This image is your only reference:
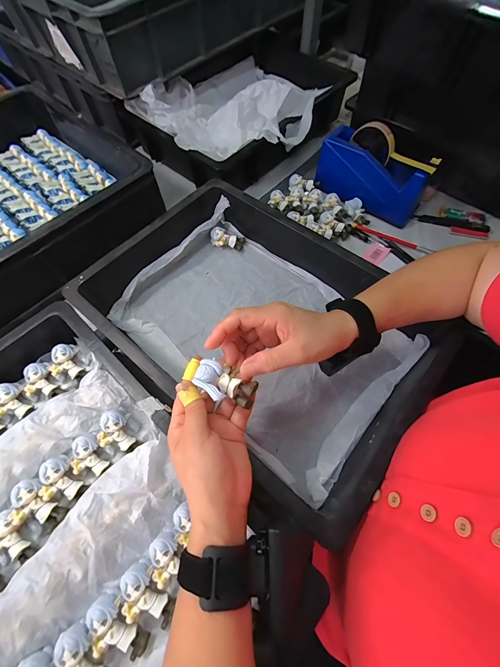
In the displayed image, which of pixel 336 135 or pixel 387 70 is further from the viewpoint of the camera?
pixel 336 135

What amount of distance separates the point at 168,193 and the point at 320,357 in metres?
0.56

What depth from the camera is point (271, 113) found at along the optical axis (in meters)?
0.54

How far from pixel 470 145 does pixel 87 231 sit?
2.005ft

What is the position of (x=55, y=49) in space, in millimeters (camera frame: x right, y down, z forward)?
(-394, -576, 579)

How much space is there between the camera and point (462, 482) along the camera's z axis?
0.676 ft

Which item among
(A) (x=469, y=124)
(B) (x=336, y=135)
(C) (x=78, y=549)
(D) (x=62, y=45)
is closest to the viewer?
(C) (x=78, y=549)

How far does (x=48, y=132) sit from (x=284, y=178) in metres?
0.51

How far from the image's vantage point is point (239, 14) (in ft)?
1.84

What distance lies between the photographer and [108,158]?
0.53 metres

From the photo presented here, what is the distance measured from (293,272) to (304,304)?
6.0 cm

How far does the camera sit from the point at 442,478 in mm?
218

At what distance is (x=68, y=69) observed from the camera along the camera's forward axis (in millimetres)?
596

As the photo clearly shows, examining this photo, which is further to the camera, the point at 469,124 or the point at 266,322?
the point at 469,124

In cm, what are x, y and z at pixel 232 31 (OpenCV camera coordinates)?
(-3.5, -60.8, 57.5)

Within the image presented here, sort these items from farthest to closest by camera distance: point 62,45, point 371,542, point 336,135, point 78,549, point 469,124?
point 62,45
point 336,135
point 469,124
point 78,549
point 371,542

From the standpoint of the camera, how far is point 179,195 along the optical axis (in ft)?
2.03

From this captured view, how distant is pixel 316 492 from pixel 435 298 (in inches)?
9.71

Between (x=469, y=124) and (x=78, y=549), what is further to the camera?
(x=469, y=124)

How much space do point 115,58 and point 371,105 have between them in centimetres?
44.2

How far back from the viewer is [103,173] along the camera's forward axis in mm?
553

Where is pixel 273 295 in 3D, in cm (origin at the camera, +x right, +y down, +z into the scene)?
(3.9, -6.3, 46.9)

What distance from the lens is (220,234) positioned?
1.683ft
